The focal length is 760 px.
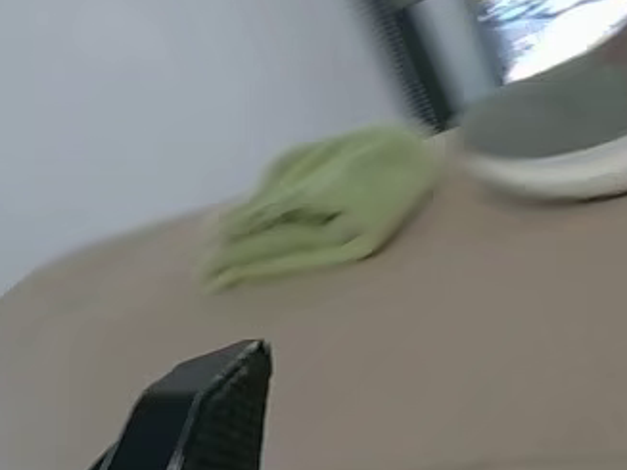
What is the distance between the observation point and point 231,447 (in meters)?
0.08

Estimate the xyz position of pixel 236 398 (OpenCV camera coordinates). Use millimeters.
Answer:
(-8, 18, 85)

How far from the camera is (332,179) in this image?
0.44 metres

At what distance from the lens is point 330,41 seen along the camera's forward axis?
0.82 m

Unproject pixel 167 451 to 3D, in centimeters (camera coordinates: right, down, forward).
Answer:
(-1.3, 2.0, 6.9)

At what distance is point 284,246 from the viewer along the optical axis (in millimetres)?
461

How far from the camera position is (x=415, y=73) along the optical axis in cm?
81.6

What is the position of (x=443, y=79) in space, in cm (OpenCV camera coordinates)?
(14.4, -16.9, 83.4)

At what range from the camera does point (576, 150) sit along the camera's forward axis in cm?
35.5

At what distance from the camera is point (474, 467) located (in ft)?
0.74

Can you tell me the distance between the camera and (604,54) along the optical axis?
1.136ft

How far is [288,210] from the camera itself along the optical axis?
0.45 m
